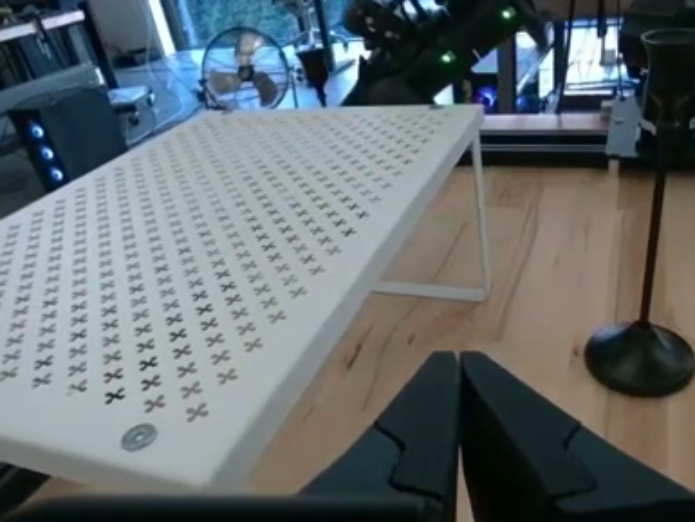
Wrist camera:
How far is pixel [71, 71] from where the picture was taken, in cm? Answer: about 372.4 centimeters
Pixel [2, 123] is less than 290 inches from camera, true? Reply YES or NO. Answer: YES
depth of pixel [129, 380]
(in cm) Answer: about 20.1 centimeters
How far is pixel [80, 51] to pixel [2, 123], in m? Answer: about 0.642 meters
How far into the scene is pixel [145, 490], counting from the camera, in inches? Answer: about 6.5 inches
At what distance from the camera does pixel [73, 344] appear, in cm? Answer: about 22.7 centimeters
